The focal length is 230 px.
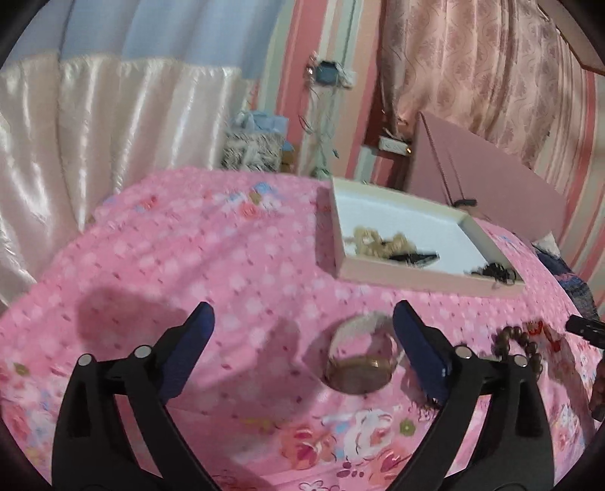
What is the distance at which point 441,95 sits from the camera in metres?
0.794

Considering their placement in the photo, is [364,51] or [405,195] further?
[364,51]

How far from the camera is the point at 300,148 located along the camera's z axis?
0.996 metres

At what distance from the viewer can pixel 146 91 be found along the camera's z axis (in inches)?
10.36

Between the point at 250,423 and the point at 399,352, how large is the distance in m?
0.125

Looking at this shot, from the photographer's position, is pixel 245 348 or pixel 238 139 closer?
pixel 245 348

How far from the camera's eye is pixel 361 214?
0.366 m

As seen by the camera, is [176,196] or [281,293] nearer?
[281,293]

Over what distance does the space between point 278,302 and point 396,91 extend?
3.340ft

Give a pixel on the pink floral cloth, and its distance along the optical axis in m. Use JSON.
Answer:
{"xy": [227, 264], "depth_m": 0.218}

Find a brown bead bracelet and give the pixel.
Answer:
[523,342]

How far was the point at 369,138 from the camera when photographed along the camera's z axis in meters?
0.951

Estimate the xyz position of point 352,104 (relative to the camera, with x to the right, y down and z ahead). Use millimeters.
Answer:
(221, -598, 869)

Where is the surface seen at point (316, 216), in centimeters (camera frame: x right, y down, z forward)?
(2.2, -3.6, 33.2)

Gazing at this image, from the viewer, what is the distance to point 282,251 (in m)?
0.253

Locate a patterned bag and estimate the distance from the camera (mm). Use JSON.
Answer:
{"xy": [252, 149], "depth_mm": 624}

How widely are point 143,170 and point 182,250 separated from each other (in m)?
0.267

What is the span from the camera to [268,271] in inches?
8.77

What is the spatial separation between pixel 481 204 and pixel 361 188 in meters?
1.037

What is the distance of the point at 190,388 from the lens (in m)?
0.117
